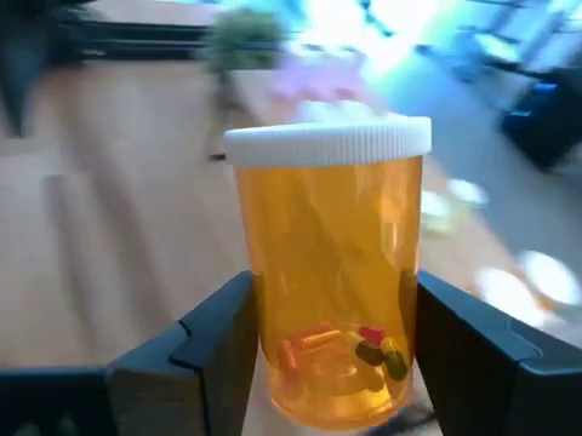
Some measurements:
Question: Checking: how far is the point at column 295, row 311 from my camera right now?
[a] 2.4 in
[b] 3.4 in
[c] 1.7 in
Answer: [b] 3.4 in

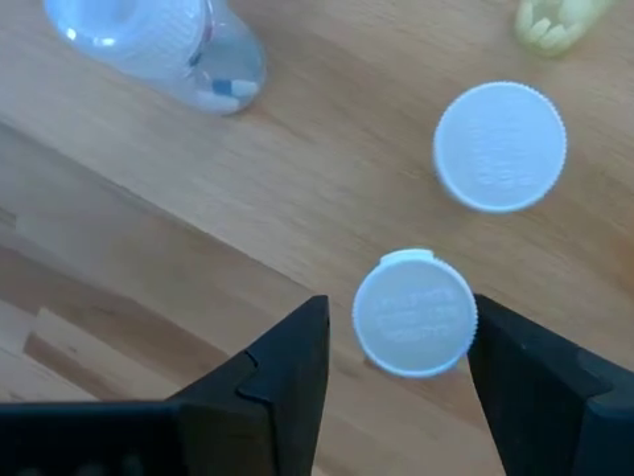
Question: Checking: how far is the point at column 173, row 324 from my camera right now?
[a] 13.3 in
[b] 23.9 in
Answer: [a] 13.3 in

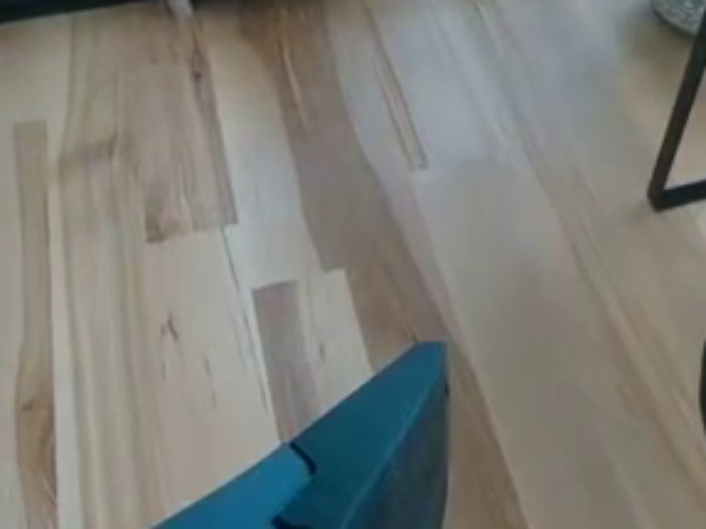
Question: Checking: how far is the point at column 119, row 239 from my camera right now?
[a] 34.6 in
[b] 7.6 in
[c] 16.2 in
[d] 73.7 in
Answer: [c] 16.2 in

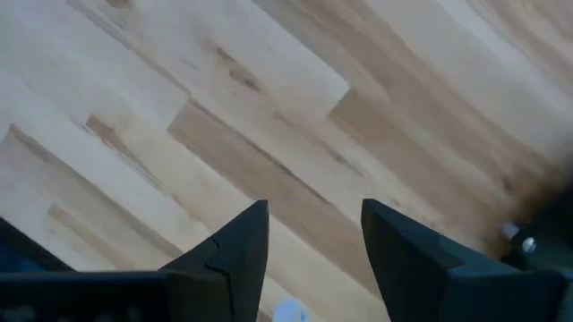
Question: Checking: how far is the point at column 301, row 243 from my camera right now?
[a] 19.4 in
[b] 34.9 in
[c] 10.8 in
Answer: [c] 10.8 in

